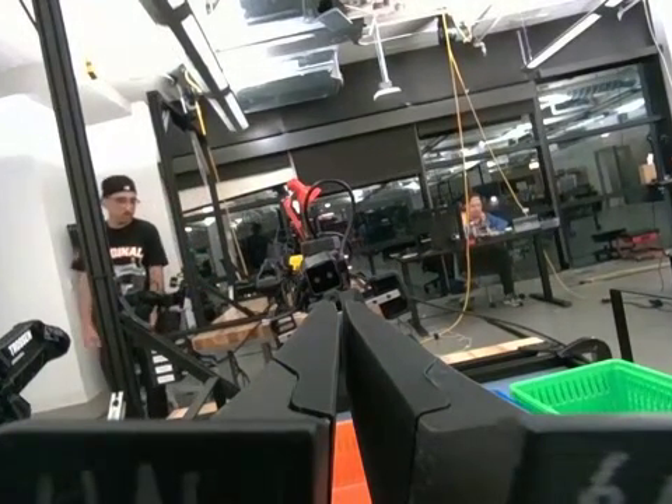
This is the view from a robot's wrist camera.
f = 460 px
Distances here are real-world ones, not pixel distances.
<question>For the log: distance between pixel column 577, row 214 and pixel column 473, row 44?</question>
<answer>They're about 2.04 m apart.</answer>
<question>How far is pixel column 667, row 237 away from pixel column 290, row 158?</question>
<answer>The distance is about 3.90 m.</answer>
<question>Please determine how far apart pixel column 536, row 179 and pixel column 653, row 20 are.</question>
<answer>My estimate is 1.92 m.</answer>
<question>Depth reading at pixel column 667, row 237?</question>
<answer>Its depth is about 4.78 m.</answer>
